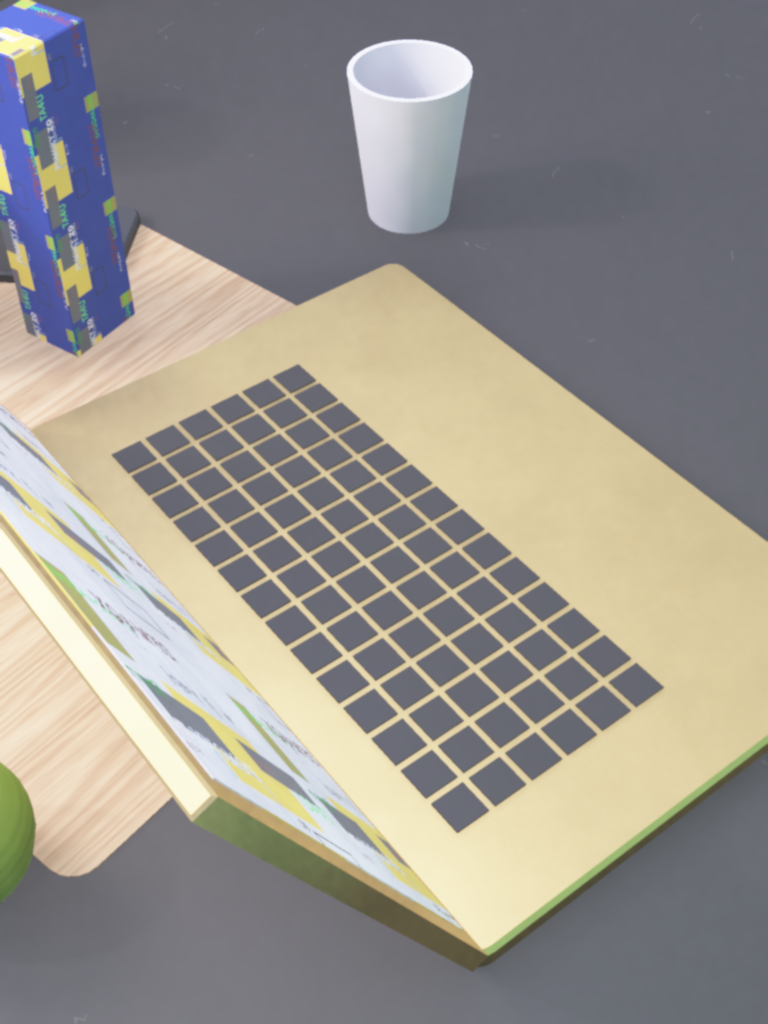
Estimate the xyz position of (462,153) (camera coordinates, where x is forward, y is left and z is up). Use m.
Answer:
(0.869, -0.051, 0.231)

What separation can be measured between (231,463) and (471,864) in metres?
0.239

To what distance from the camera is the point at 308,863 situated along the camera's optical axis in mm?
347

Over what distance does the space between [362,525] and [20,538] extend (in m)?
0.274

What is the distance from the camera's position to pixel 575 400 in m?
0.683

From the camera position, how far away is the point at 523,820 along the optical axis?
0.515 meters

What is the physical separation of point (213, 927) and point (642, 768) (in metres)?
0.176

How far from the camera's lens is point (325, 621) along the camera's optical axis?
582 millimetres

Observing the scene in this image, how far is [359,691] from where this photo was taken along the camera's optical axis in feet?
1.829

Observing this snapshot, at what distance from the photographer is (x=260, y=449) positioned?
657mm

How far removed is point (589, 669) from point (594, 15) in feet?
2.033

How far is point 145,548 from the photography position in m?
0.614

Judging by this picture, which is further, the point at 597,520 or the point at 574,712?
the point at 597,520

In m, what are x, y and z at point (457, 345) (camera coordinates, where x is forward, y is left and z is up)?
(0.714, -0.039, 0.088)

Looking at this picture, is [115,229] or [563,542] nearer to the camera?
[563,542]

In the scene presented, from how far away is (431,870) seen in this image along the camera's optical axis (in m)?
0.501

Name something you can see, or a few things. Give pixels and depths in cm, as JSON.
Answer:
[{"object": "box", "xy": [58, 182], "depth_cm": 65.8}, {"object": "cup", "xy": [409, 129], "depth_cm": 74.8}]

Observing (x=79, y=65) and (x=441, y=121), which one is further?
(x=441, y=121)
